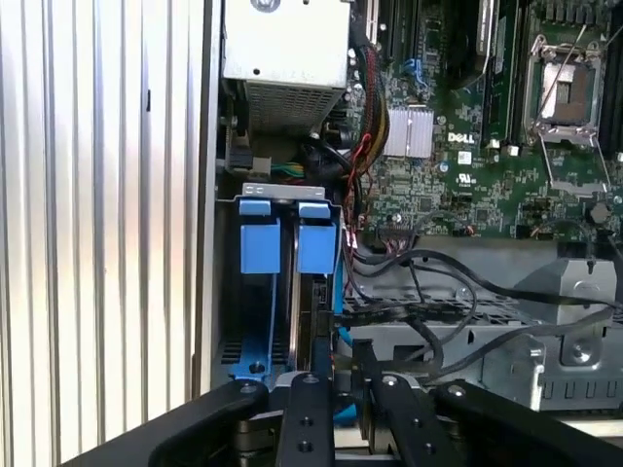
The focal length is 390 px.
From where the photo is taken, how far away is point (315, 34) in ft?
0.631

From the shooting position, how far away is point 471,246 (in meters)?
0.385

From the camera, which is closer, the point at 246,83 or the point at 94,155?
the point at 246,83

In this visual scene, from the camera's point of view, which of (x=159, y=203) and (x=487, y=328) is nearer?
(x=487, y=328)

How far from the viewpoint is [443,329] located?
28.9 centimetres

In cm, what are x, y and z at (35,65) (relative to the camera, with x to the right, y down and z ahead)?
(-23.3, -14.7, 32.3)

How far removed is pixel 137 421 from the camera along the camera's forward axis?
1.169 feet

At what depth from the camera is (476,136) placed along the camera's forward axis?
1.187 ft

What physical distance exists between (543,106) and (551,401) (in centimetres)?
25.6

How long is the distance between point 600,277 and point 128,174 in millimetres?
400

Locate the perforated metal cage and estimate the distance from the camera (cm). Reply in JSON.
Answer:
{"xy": [458, 337], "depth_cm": 29.1}

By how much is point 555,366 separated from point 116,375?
376mm

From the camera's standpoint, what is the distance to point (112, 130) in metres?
0.337

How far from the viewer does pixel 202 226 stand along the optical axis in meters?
0.190

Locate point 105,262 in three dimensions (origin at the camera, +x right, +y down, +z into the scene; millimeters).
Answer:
(-184, 21, 343)

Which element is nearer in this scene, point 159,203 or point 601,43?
point 159,203

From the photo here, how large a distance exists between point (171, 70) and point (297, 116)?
15.6cm

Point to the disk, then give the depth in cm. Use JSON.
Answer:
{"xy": [314, 312], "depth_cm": 21.3}

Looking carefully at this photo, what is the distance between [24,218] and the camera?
1.080ft
